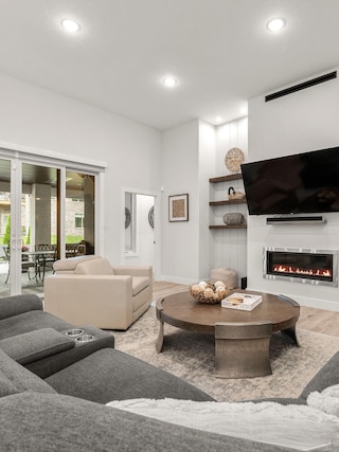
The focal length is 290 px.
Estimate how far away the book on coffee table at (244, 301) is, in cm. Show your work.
Endpoints: (222, 299), (260, 303)
Actual size ≈ 35.2 cm
Apparent size = √((260 - 222)² + (303 - 299)²) = 38 px
Depth = focal length × actual size / apparent size = 290 × 35.2 / 38 = 268.6 cm
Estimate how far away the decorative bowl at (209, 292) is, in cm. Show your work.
Endpoints: (188, 291), (230, 290)
Actual size ≈ 39.0 cm
Apparent size = √((230 - 188)² + (291 - 290)²) = 42 px
Depth = focal length × actual size / apparent size = 290 × 39.0 / 42 = 269.3 cm
